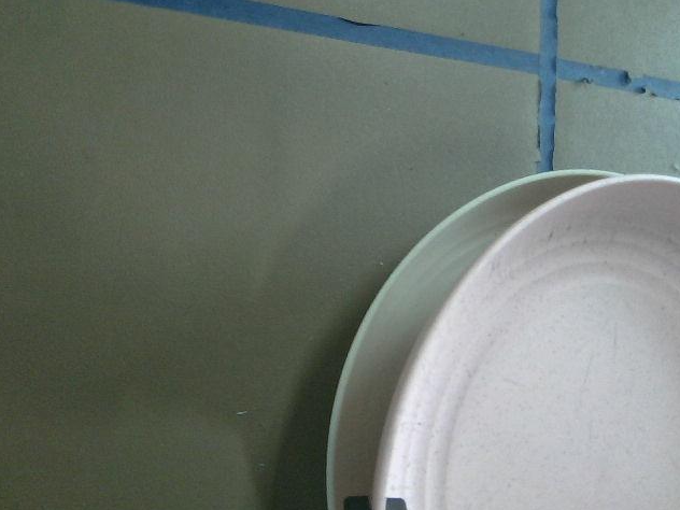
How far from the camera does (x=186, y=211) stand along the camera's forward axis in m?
0.195

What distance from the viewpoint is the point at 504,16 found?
9.46 inches

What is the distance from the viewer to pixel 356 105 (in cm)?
21.6

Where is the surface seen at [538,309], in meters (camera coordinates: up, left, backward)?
(-0.021, -0.078, -0.197)

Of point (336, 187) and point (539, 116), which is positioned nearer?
point (336, 187)

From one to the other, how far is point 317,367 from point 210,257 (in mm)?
62

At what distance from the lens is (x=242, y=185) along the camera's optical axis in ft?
0.660

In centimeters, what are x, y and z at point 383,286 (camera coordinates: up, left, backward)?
(-1.3, -1.8, -21.2)

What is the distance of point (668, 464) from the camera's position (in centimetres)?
21.0

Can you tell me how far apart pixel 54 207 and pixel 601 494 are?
239mm

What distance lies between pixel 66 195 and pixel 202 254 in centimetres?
5.3

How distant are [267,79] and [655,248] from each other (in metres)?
0.175

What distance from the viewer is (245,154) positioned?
202 mm

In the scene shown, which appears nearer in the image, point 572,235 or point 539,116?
point 572,235

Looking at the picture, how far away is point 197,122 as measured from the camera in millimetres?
198

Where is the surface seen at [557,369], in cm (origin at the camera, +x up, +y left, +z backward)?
(-4.6, -8.7, -19.9)

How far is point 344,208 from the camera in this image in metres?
0.212

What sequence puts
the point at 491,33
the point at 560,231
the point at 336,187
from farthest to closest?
1. the point at 491,33
2. the point at 336,187
3. the point at 560,231

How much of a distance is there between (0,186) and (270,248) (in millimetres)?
99

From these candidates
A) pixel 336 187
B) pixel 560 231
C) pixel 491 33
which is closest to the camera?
pixel 560 231

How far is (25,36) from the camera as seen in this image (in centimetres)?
18.3

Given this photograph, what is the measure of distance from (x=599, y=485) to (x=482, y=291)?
9.8 centimetres
